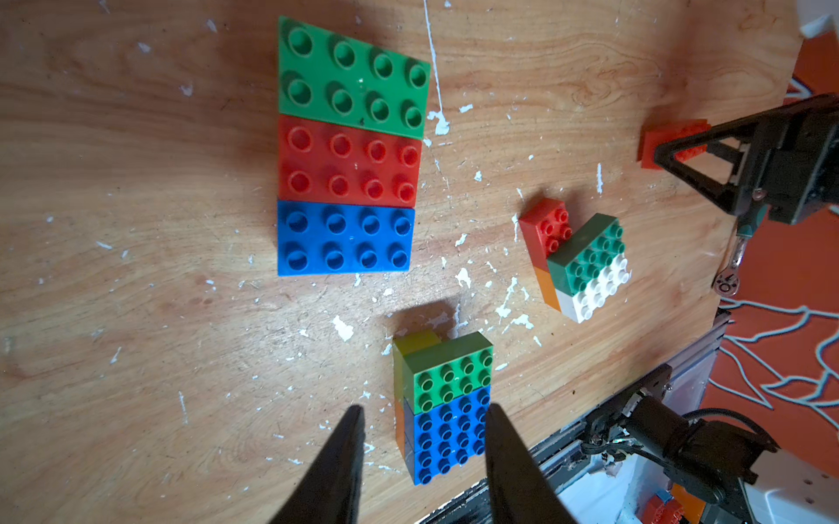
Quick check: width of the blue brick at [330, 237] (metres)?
0.031 m, roughly.

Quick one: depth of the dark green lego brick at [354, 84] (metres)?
I'd estimate 0.123 m.

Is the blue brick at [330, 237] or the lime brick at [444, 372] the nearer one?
The blue brick, it seems.

